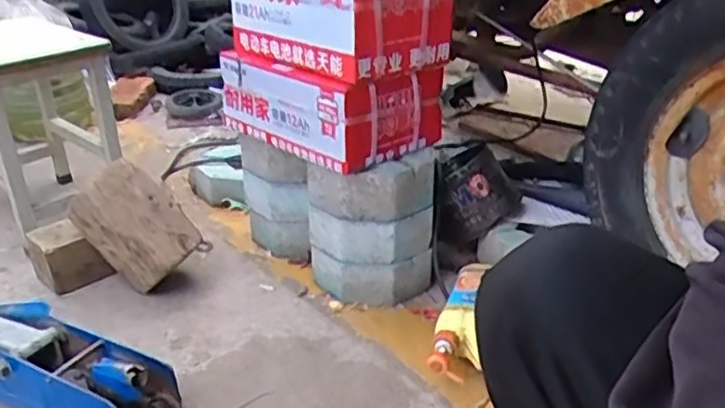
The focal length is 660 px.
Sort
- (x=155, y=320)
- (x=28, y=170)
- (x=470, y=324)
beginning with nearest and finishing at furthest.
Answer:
(x=470, y=324) < (x=155, y=320) < (x=28, y=170)

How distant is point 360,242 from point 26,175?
0.772 metres

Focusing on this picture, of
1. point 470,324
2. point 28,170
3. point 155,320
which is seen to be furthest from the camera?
point 28,170

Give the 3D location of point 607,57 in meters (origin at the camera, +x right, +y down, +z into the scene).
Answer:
(0.635, -0.381, 1.710)

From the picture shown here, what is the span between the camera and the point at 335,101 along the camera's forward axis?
92.6cm

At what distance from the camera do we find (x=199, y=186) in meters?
1.405

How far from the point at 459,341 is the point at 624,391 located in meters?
0.561

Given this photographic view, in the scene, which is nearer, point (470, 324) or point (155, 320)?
point (470, 324)

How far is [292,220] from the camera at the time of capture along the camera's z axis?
46.40 inches

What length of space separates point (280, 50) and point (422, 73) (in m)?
0.231

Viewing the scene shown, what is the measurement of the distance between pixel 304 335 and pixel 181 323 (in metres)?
0.193

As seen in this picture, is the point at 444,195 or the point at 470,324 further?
the point at 444,195

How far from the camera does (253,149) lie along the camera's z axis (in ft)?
3.838

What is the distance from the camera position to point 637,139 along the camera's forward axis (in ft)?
2.908

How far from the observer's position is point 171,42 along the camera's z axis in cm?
231.0

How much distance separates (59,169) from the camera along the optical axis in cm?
142.9

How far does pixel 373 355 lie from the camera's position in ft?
3.144

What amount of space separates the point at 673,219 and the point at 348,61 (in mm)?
492

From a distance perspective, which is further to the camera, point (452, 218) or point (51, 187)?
point (51, 187)

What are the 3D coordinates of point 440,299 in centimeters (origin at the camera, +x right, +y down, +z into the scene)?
(12.7, 15.6, 107.4)

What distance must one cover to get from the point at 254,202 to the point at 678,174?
70.8cm

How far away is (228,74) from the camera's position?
1.122m

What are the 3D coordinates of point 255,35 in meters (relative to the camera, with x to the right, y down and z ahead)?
(-0.172, -0.272, 1.064)
